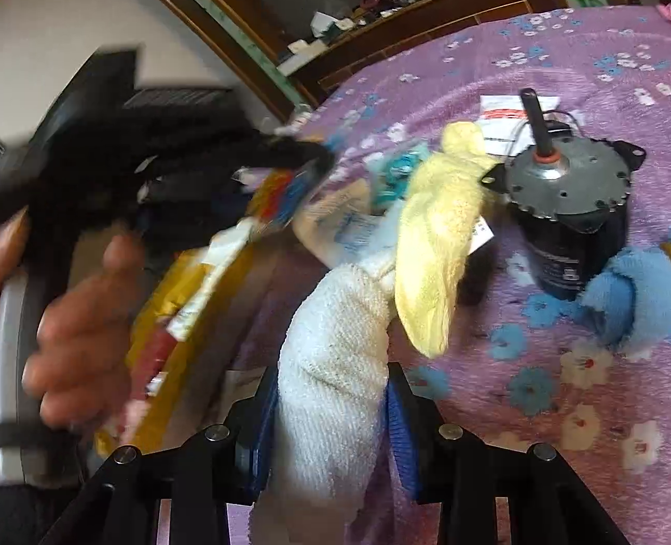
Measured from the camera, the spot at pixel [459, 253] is 124 mm away.
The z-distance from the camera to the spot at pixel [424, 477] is 62 mm.
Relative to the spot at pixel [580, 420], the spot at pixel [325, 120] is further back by 474 mm.
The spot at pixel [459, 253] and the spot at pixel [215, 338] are 238 mm apart.
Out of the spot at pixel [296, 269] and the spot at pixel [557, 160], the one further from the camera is the spot at pixel [296, 269].
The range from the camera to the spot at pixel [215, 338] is 286 mm.
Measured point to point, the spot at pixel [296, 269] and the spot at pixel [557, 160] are 224 mm apart.
